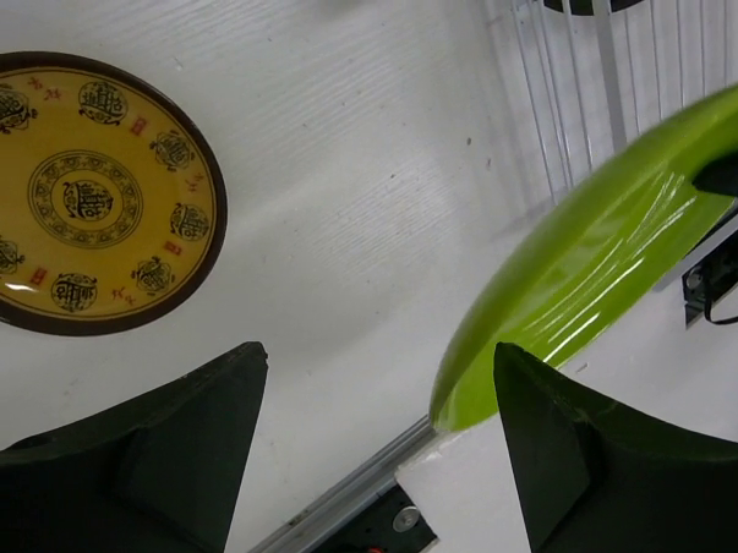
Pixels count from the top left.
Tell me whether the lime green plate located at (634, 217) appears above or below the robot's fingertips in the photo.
above

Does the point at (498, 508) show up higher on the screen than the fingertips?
no

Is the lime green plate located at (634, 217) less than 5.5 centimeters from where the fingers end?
no

